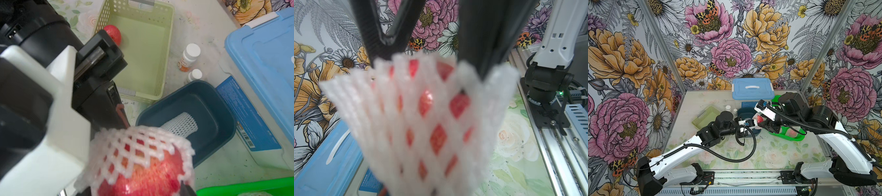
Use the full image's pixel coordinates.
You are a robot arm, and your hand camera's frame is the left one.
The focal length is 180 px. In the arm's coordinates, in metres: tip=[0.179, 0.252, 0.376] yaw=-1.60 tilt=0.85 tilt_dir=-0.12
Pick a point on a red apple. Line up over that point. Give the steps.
Red apple: pixel (141, 188)
Spot straight below the gripper: (136, 192)
Gap right in the image: about 0.003 m
Gap up in the image: about 0.002 m
Image right, in the arm's axes = (cos(yaw), sin(yaw)) = (cos(-1.60), sin(-1.60)) = (-0.029, -1.000)
Image up, in the arm's axes = (-sin(yaw), cos(yaw)) = (1.000, -0.029)
Move = gap right * image right + gap up * image up = 0.003 * (-0.029, -1.000) + 0.002 * (1.000, -0.029) = (0.002, -0.003) m
Goal = tip + move = (0.179, 0.252) + (0.002, -0.003) = (0.181, 0.249) m
Length of the move = sqrt(0.002^2 + (-0.003)^2) = 0.004 m
Lined up before the move (within 0.02 m)? 0.004 < 0.02, so yes
